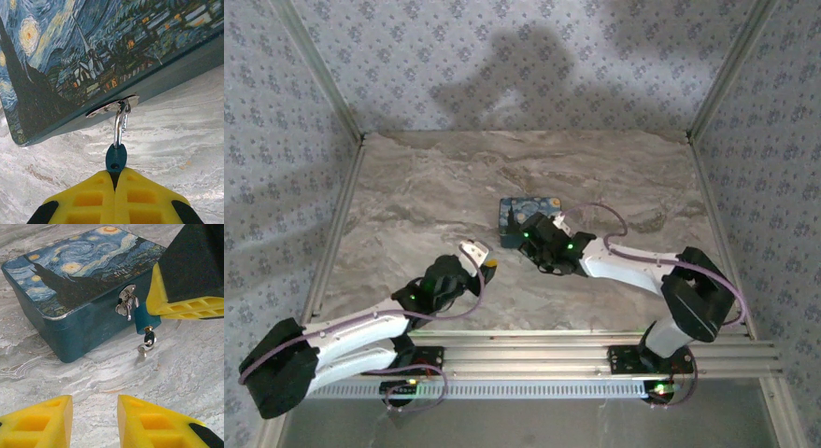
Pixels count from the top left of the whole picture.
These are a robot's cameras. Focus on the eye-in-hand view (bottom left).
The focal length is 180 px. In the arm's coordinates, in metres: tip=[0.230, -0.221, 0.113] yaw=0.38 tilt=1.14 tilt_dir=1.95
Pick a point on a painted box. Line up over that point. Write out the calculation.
Painted box: pixel (80, 284)
Spot straight below the gripper: (96, 441)
Gap right in the image ≈ -0.014 m
Gap up in the image ≈ 0.123 m
Image right, in the arm's axes = (cos(yaw), sin(yaw)) = (cos(0.38), sin(0.38)) = (0.929, 0.371)
Image up, in the arm's axes = (-sin(yaw), cos(yaw)) = (-0.371, 0.929)
Move = gap right × image right + gap up × image up = -0.014 × (0.929, 0.371) + 0.123 × (-0.371, 0.929) = (-0.059, 0.109) m
New position = tip + move = (0.230, -0.221) + (-0.059, 0.109) = (0.171, -0.112) m
Length of the move = √((-0.059)² + 0.109²) = 0.124 m
Lined up before the move (within 0.02 m)? 0.124 ≥ 0.02, so no
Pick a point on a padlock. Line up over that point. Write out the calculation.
Padlock: pixel (145, 319)
Spot straight below the gripper: (96, 441)
Gap right in the image ≈ 0.044 m
Gap up in the image ≈ 0.079 m
Image right, in the arm's axes = (cos(yaw), sin(yaw)) = (cos(0.38), sin(0.38)) = (0.929, 0.371)
Image up, in the arm's axes = (-sin(yaw), cos(yaw)) = (-0.371, 0.929)
Move = gap right × image right + gap up × image up = 0.044 × (0.929, 0.371) + 0.079 × (-0.371, 0.929) = (0.012, 0.090) m
New position = tip + move = (0.230, -0.221) + (0.012, 0.090) = (0.242, -0.131) m
Length of the move = √(0.012² + 0.090²) = 0.091 m
Lined up before the move (within 0.02 m)? 0.091 ≥ 0.02, so no
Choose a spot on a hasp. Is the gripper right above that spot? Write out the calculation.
Hasp: pixel (127, 297)
Spot straight below the gripper: (96, 441)
Gap right in the image ≈ 0.033 m
Gap up in the image ≈ 0.117 m
Image right, in the arm's axes = (cos(yaw), sin(yaw)) = (cos(0.38), sin(0.38)) = (0.929, 0.371)
Image up, in the arm's axes = (-sin(yaw), cos(yaw)) = (-0.371, 0.929)
Move = gap right × image right + gap up × image up = 0.033 × (0.929, 0.371) + 0.117 × (-0.371, 0.929) = (-0.013, 0.121) m
New position = tip + move = (0.230, -0.221) + (-0.013, 0.121) = (0.217, -0.100) m
Length of the move = √((-0.013)² + 0.121²) = 0.122 m
Lined up (within 0.02 m)? 0.122 ≥ 0.02, so no
